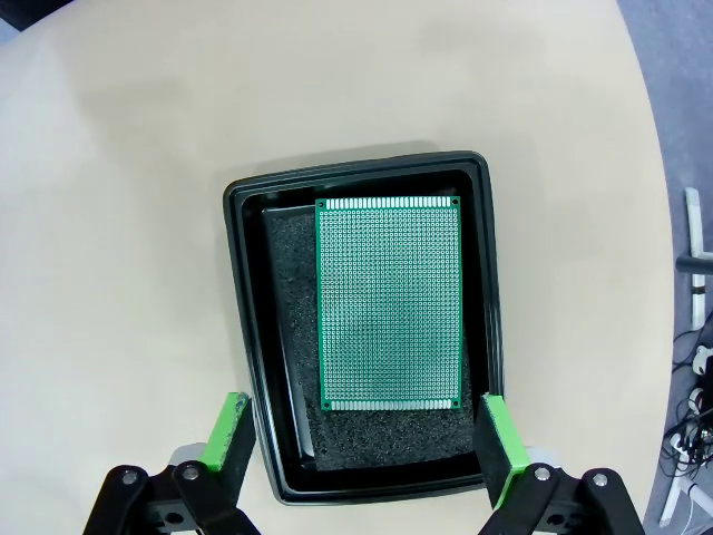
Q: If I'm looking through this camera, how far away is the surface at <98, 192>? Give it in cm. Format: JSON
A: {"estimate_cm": 24.0}
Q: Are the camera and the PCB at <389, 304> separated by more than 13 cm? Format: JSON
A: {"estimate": true}
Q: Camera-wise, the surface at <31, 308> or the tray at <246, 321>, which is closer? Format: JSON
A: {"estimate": "tray at <246, 321>"}
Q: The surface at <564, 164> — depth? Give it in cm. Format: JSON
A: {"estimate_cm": 22.3}
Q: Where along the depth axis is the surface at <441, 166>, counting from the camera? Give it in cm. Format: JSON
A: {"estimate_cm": 20.2}
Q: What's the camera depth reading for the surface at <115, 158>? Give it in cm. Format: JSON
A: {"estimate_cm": 23.7}
